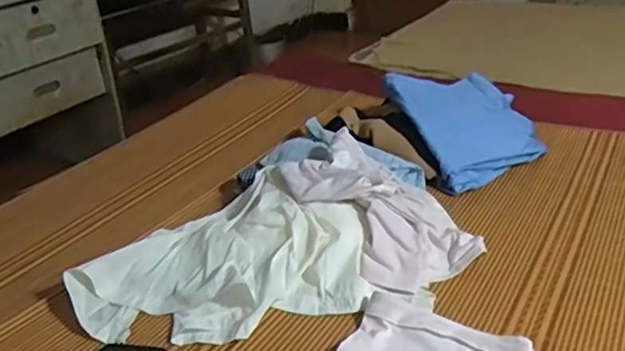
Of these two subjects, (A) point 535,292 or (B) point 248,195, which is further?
(B) point 248,195

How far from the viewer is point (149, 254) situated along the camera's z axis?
2.488ft

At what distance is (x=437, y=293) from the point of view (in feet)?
2.33

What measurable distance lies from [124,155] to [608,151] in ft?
2.91

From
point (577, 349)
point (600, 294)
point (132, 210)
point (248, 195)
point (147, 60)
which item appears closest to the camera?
point (577, 349)

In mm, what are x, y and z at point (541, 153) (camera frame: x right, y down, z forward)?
(407, -39, 1013)

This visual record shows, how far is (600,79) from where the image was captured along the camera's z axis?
152.6 centimetres

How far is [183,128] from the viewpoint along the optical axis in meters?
1.15

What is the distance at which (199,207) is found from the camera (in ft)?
2.99

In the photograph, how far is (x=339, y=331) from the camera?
0.65 metres

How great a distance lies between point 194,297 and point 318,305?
0.488 ft

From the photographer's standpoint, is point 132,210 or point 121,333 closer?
point 121,333

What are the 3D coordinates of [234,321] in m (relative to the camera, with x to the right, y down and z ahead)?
(-0.090, 0.169, 0.661)

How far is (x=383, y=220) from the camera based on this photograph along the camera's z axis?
74.9 cm

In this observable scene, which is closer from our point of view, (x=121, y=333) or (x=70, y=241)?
(x=121, y=333)

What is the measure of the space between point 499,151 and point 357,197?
344 millimetres

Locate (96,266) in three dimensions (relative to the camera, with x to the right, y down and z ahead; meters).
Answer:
(-0.268, 0.112, 0.708)

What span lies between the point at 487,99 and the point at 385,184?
1.460ft

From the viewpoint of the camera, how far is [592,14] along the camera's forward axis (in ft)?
6.08

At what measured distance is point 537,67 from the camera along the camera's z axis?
162.6 cm

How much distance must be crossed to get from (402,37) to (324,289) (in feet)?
4.23

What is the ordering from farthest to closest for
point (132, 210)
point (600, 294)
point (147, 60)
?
point (147, 60) > point (132, 210) > point (600, 294)

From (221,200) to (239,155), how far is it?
0.639 feet
